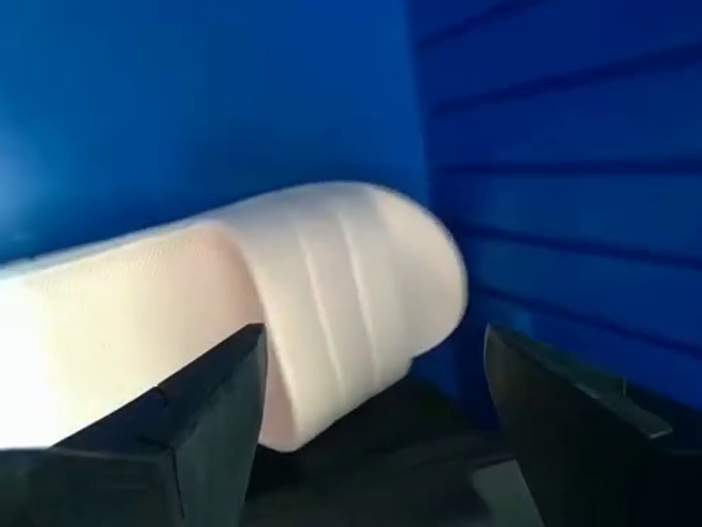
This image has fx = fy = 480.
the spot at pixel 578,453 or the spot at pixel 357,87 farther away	spot at pixel 357,87
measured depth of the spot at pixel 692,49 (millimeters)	141
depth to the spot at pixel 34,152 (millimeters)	176
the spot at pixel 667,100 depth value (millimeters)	150
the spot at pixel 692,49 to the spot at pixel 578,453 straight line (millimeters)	131
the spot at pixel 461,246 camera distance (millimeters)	248
